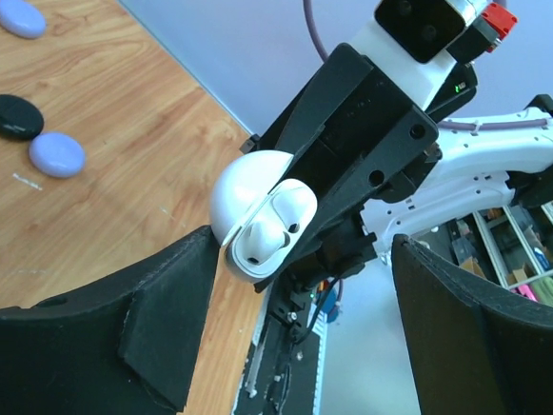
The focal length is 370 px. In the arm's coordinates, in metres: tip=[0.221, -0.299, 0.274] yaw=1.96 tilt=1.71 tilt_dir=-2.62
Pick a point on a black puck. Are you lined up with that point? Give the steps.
Black puck: pixel (17, 119)
Going straight down, the gripper lands at: (301, 236)
Offset right in the image ≈ -0.150 m
Offset up in the image ≈ 0.203 m
Image right, in the arm's axes = (cos(yaw), sin(yaw)) = (cos(1.96), sin(1.96)) = (-0.379, 0.925)
Image up, in the arm's axes = (-sin(yaw), cos(yaw)) = (-0.925, -0.379)
Move = offset right × image right + offset up × image up = -0.150 × (-0.379, 0.925) + 0.203 × (-0.925, -0.379) = (-0.131, -0.216) m
Goal = tip + move = (0.221, -0.299) + (-0.131, -0.216) = (0.090, -0.515) m
Length of the move = √((-0.131)² + (-0.216)²) = 0.253 m
Lined up (within 0.02 m)? 0.253 ≥ 0.02, so no
